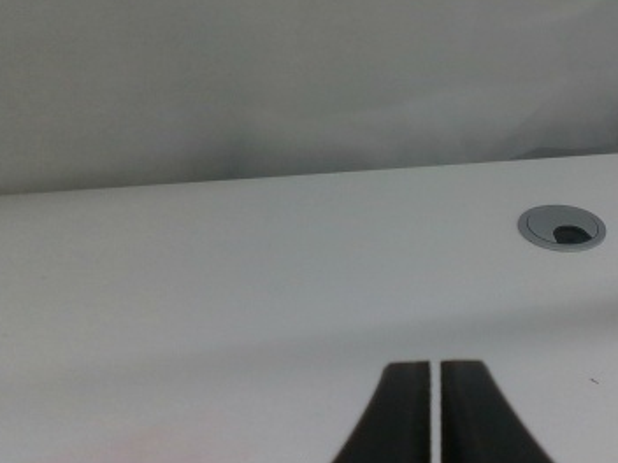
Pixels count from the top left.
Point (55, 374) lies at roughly 409 mm from the camera.
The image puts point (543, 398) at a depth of 370 mm.
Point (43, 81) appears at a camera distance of 539 mm.
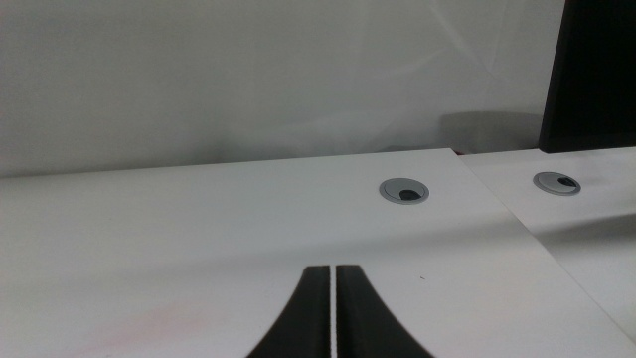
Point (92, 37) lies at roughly 477 mm from the camera.
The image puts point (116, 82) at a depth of 506 mm.
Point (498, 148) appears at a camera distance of 694 mm.
